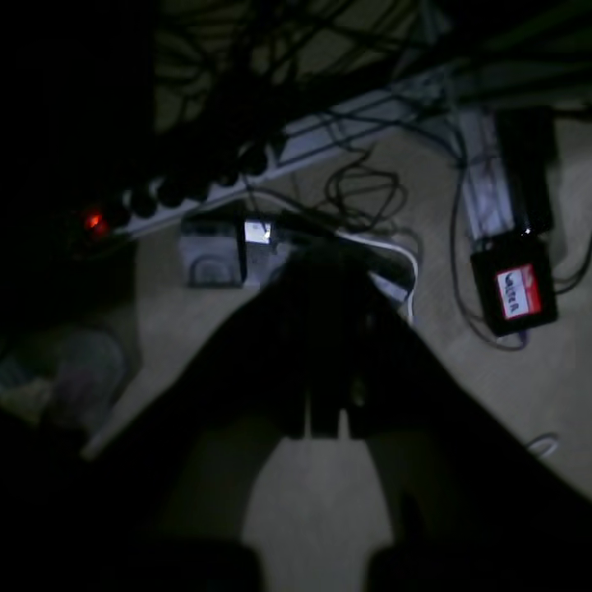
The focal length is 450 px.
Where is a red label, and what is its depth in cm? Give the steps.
Pixel: (514, 287)
Endpoints: (513, 267), (524, 316)
Size in the image = sqrt((524 - 513)^2 + (316 - 267)^2) = 50 px
Physical size ≈ 7.3 cm
Distance = focal length * physical size / size in the image = 450 * 7.3 / 50 = 65.7 cm
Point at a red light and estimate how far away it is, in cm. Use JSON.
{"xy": [95, 220], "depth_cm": 61.0}
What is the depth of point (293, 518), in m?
0.883
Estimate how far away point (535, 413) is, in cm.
80.9
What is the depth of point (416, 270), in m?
0.731
